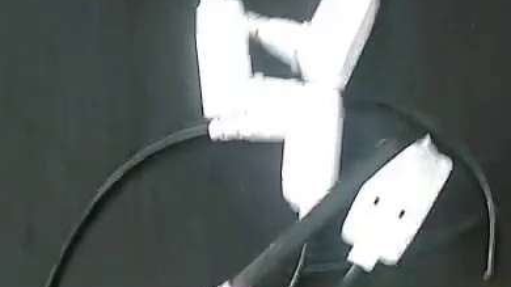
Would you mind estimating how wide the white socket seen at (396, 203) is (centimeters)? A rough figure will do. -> 3
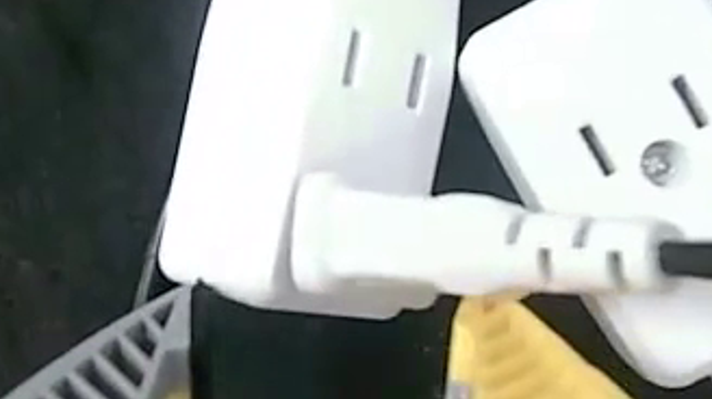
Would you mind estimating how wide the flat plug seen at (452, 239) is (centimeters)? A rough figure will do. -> 1
